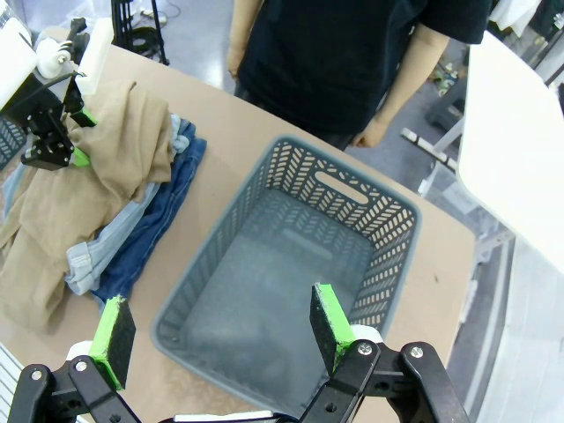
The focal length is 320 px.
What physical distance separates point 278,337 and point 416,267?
263mm

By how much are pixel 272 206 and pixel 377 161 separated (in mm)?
1209

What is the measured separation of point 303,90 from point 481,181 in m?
0.449

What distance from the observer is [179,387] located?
376mm

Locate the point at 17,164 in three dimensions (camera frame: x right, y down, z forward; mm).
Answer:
(-490, -98, 431)

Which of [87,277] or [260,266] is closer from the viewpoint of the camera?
[87,277]

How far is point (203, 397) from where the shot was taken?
0.377 m

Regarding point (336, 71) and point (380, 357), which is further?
point (336, 71)

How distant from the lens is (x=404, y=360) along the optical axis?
8.2 cm

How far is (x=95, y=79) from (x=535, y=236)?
2.890ft

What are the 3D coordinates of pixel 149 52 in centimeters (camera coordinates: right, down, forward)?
(-68.8, -85.3, 138.5)

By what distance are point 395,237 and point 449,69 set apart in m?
2.309

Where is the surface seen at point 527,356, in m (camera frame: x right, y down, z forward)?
(1.133, 0.643, 1.045)

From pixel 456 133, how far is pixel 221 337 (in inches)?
60.70

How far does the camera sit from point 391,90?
23.62 inches

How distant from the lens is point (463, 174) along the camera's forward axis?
0.623 meters

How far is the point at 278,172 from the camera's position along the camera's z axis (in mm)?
470

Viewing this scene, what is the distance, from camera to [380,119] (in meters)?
0.662

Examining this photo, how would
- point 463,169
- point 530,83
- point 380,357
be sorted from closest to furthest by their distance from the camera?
point 380,357 → point 463,169 → point 530,83

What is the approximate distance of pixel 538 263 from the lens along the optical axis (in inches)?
48.45

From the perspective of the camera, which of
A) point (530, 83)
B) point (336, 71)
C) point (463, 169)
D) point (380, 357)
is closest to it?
point (380, 357)

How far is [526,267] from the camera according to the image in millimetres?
1313

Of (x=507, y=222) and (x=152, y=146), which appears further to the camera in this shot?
(x=507, y=222)
